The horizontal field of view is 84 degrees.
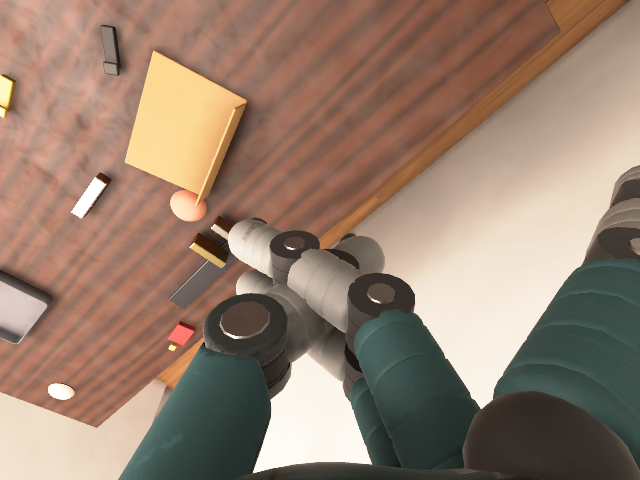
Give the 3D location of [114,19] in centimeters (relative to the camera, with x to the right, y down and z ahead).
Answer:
(-23.5, -25.3, 41.0)

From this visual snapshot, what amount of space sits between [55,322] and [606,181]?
3.997 ft

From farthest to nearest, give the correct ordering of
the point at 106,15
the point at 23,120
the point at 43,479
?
the point at 43,479
the point at 23,120
the point at 106,15

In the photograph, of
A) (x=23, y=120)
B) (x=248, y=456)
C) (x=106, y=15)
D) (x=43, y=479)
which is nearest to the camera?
(x=248, y=456)

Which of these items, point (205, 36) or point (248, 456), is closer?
point (248, 456)

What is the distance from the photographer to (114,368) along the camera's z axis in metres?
0.77

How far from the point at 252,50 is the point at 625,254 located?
0.45 metres

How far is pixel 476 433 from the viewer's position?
0.05 meters

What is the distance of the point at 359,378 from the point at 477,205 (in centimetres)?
112.2

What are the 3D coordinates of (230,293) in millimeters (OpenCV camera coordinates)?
(-163, 97, 651)

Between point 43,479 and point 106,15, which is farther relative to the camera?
point 43,479

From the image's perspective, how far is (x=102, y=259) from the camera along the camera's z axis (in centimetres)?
60.2

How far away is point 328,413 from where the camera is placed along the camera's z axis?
1052mm

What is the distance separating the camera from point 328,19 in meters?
0.41

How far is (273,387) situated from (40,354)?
0.87 meters

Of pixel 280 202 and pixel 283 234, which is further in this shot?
pixel 280 202

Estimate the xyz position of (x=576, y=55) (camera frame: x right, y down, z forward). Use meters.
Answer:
(0.847, -0.610, 1.183)

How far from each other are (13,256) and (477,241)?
104.8 cm

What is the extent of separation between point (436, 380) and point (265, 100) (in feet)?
1.49

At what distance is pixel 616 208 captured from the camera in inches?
3.50

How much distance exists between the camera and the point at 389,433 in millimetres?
74

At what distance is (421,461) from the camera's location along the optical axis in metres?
0.06

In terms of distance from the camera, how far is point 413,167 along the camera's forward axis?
1.46m
